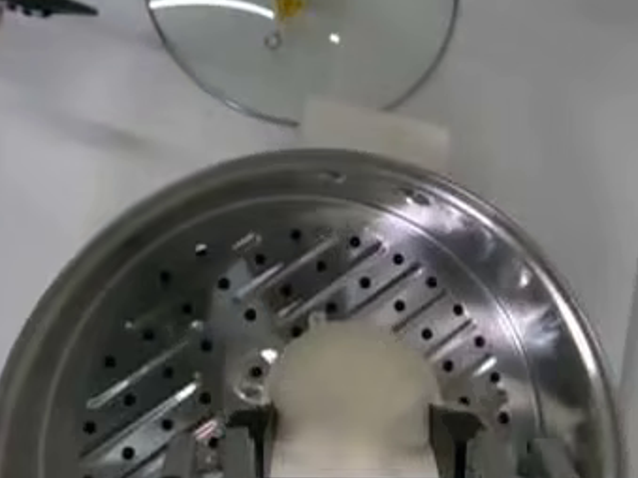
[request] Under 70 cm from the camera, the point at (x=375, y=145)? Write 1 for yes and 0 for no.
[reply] 1
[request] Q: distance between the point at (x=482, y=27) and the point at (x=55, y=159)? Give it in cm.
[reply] approx. 40.1 cm
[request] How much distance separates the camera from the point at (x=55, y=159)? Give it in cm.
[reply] approx. 50.9 cm
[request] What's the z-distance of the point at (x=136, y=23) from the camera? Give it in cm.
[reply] approx. 54.7 cm
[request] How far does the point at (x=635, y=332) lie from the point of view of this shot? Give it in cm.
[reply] approx. 55.0 cm
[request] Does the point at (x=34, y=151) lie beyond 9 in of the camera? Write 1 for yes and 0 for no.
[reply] 1
